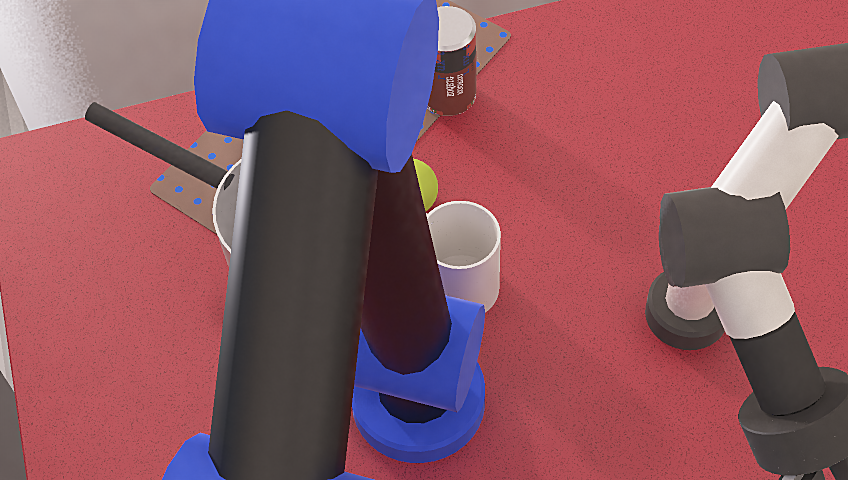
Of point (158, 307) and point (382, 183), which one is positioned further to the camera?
point (158, 307)

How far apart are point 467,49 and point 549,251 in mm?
239

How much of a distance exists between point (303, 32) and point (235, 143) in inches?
33.46

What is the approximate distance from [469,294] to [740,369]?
28.8 cm

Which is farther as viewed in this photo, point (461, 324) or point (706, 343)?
point (706, 343)

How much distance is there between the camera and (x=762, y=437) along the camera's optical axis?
0.945 meters

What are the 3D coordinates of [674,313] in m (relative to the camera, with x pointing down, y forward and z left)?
(0.075, 1.383, -0.256)

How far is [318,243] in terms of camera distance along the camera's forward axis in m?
0.739

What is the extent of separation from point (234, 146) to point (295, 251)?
846mm

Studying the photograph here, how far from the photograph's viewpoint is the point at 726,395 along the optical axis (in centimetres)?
137.0

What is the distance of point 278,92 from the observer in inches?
28.91

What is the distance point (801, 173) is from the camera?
910 millimetres

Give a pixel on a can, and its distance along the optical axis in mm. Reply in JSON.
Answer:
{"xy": [454, 63], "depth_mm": 1493}

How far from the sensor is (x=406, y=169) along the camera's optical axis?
0.878 metres

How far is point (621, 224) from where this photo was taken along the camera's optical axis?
148.7 cm

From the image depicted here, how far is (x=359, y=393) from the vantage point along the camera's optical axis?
4.419 ft

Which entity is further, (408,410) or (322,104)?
(408,410)

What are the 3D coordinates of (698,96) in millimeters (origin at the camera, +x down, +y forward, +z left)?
(-168, 1581, -321)
